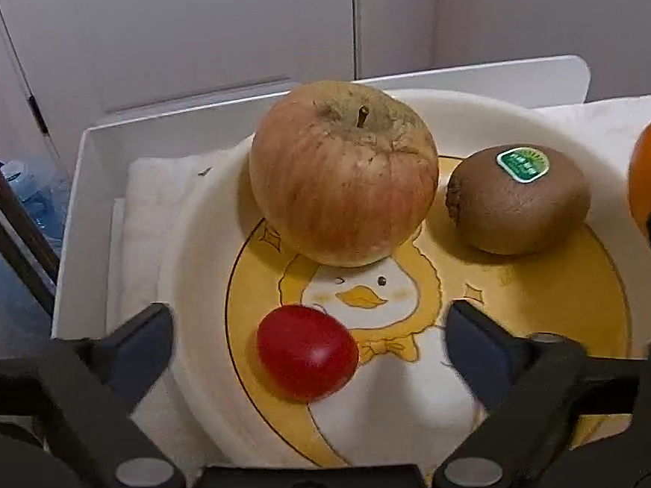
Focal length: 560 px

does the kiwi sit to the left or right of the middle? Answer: right
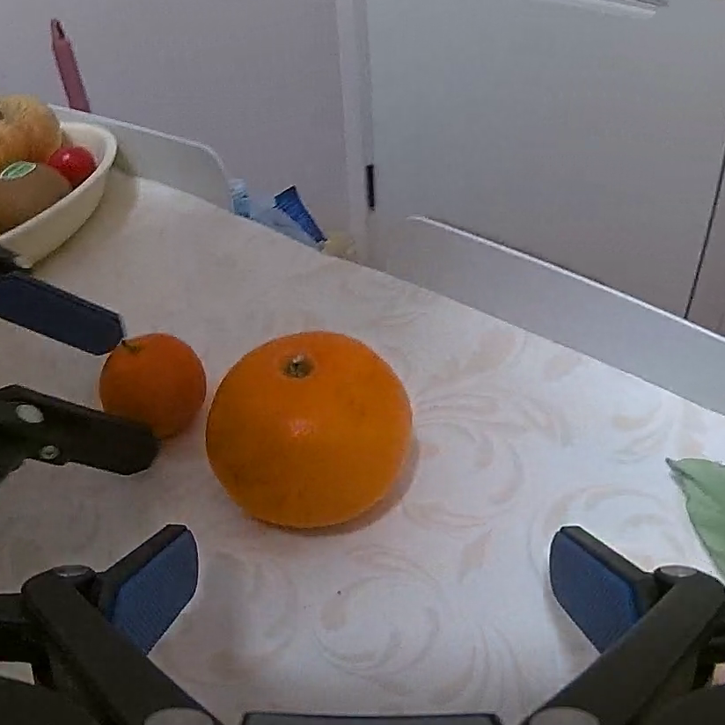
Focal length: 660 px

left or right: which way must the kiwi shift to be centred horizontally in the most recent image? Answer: right
